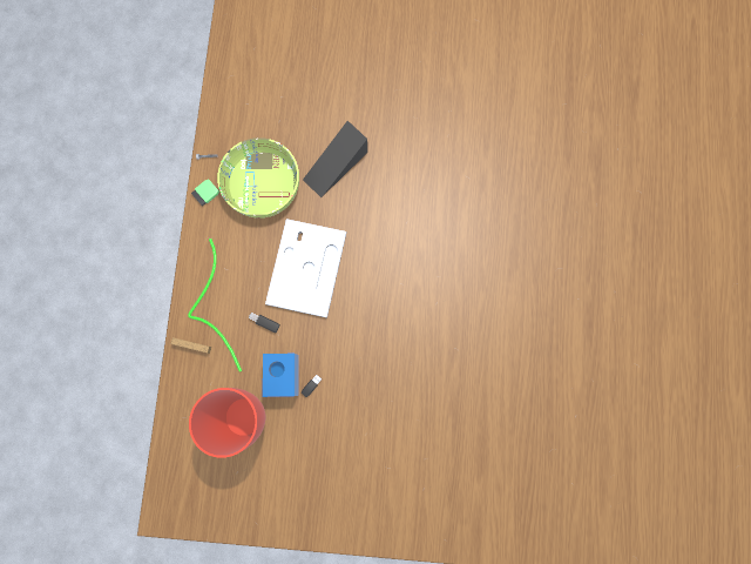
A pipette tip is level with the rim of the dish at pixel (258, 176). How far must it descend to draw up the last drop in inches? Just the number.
1.5
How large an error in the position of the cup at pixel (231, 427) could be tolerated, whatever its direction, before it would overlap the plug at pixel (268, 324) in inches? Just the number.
4.4
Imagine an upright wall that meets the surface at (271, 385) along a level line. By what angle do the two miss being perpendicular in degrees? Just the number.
0
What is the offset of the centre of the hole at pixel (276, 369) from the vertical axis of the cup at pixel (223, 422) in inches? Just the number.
3.9
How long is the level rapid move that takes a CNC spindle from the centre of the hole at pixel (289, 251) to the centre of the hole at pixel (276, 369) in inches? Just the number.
8.1
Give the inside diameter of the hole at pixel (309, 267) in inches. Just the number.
0.8
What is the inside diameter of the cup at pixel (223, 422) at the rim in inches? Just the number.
3.6
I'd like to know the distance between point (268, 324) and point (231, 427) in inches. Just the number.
7.1
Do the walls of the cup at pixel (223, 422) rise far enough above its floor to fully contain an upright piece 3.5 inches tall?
Yes.
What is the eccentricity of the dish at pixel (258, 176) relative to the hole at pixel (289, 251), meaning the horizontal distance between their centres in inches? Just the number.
5.4
